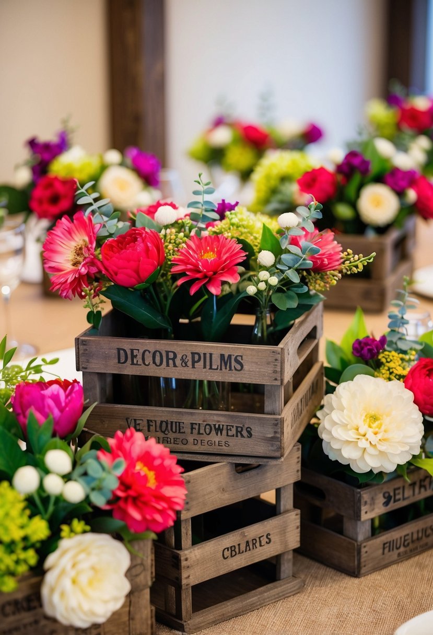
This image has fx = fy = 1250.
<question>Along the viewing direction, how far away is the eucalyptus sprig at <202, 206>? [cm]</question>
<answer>It's about 143.4 centimetres away.</answer>
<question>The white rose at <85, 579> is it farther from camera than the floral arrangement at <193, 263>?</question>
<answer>No</answer>
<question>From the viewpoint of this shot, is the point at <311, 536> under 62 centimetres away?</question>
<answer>No</answer>
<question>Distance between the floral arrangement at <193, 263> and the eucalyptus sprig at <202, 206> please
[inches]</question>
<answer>That's roughly 5.5 inches.</answer>
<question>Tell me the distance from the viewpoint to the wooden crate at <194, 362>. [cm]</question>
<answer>That's 134.5 centimetres.</answer>
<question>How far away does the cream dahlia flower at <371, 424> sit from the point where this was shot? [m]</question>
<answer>1.390 metres, roughly.</answer>
